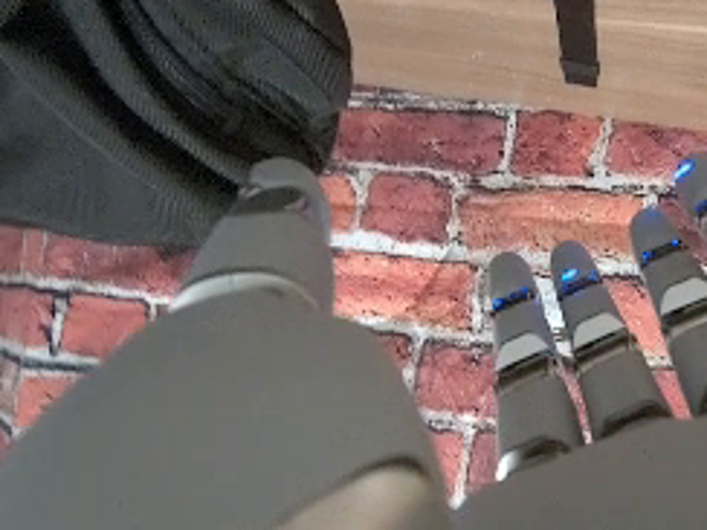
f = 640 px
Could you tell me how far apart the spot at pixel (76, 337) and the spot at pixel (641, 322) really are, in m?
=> about 0.567 m
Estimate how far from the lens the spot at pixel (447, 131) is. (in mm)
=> about 622 mm
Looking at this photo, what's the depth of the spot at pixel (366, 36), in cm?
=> about 53.2 cm
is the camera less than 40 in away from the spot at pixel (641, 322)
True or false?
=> true
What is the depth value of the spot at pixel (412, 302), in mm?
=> about 616 mm
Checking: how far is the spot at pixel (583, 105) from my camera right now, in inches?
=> about 20.4 in
